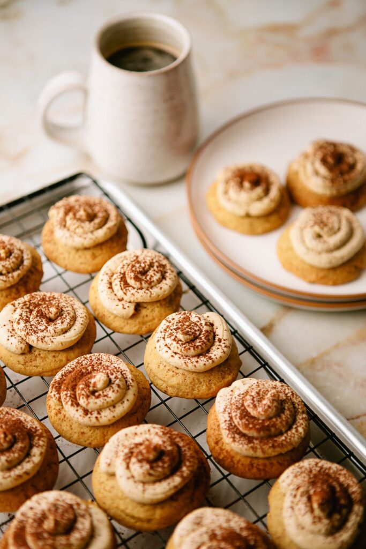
[request] Does the mug handle at x=50, y=96 stretch wider than 2 centimeters?
[reply] Yes
[request] For my lab report, what is the width of the tiramisu cookie at x=150, y=476?
[reply] The tiramisu cookie at x=150, y=476 is approximately 5.8 centimeters in width.
[request] Roughly how long would you say the black coffee in mug at x=141, y=58 is?
[reply] The length of the black coffee in mug at x=141, y=58 is about 4.8 centimeters.
[request] width of the piped frosting swirl at x=150, y=462?
[reply] The piped frosting swirl at x=150, y=462 is roughly 4.8 centimeters across.
[request] How wide must the gripper open to fit around the white ceramic mug at x=133, y=104?
[reply] The real-world width of the white ceramic mug at x=133, y=104 is close to 10.7 centimeters.
